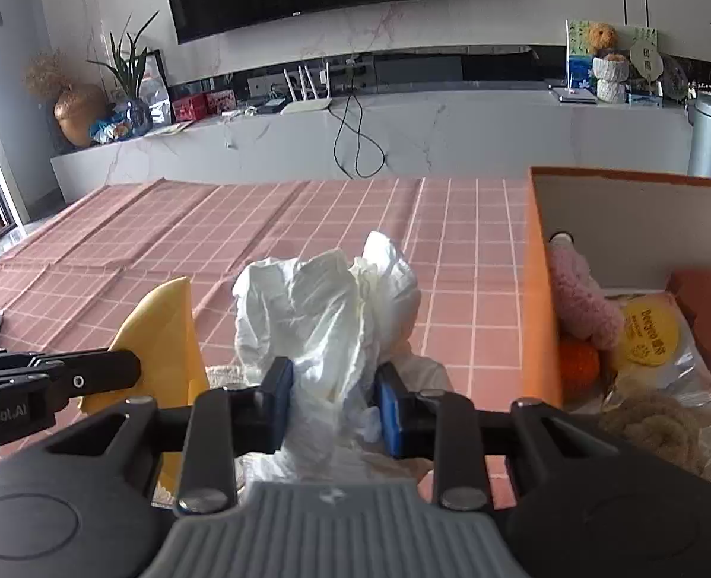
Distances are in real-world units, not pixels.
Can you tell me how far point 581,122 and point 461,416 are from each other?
157.9 centimetres

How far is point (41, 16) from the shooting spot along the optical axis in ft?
5.952

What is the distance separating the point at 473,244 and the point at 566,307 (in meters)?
0.222

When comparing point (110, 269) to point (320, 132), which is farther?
point (320, 132)

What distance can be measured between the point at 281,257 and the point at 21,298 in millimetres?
402

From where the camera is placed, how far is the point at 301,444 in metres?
0.127

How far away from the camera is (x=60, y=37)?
1.874m

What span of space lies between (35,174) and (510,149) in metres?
2.602

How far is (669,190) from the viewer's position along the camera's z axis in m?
0.292

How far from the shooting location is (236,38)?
5.669 ft

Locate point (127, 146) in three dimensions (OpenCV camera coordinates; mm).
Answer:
(-1115, -690, 1905)

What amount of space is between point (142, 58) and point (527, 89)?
1.760 metres

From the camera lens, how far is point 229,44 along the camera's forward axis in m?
1.754

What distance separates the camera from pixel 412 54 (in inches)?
62.92

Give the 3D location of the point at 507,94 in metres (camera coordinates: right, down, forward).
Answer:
(0.573, -0.714, 1.480)

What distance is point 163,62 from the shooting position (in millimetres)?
1879

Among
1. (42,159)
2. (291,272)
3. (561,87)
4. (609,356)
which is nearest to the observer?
(291,272)

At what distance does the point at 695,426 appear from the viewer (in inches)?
6.96

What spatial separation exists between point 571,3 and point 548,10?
10.1 centimetres

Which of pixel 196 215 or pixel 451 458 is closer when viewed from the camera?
pixel 451 458

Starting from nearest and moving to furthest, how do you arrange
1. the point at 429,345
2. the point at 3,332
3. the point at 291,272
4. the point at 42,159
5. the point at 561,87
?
1. the point at 291,272
2. the point at 429,345
3. the point at 3,332
4. the point at 561,87
5. the point at 42,159

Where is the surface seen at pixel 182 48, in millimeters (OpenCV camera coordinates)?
(-830, -1159, 1810)

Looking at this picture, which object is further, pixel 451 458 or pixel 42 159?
pixel 42 159
